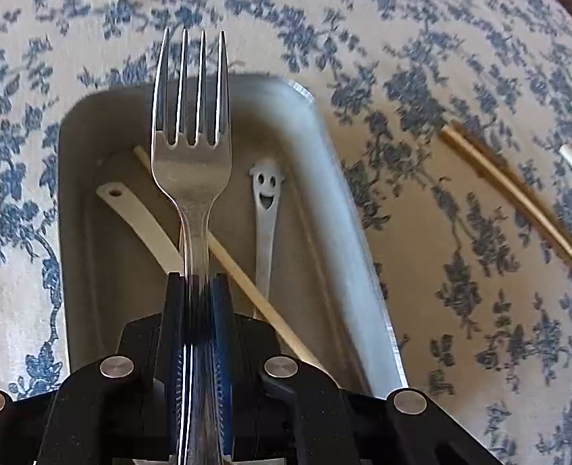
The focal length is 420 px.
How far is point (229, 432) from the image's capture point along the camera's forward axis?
0.233 feet

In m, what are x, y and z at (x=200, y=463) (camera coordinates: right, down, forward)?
(-0.022, 0.071, 0.112)

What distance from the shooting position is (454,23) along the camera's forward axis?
1.157ft

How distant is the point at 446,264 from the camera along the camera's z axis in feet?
0.79

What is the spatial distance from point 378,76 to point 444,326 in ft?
0.60

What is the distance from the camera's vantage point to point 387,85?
29.0cm

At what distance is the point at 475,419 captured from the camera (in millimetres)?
209

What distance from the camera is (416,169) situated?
0.27m

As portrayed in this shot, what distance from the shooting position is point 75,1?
0.26 m

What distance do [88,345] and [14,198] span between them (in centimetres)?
10.2

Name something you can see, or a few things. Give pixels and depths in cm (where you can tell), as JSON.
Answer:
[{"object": "chopstick", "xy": [238, 272]}, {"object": "open grey tin", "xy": [75, 210], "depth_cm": 17.6}, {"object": "white spoon", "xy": [132, 210], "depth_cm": 19.3}, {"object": "metal fork", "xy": [191, 169], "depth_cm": 14.0}, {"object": "smiley-handled spoon", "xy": [265, 197], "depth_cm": 22.9}]

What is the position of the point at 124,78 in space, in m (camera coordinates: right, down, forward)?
(-0.103, -0.101, 0.243)

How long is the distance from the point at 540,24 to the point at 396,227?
40.6 cm

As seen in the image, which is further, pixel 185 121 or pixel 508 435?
pixel 508 435

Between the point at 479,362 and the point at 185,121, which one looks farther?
the point at 479,362

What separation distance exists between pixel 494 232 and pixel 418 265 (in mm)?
72

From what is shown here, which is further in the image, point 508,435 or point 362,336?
point 508,435

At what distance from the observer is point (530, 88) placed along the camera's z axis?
1.121 ft
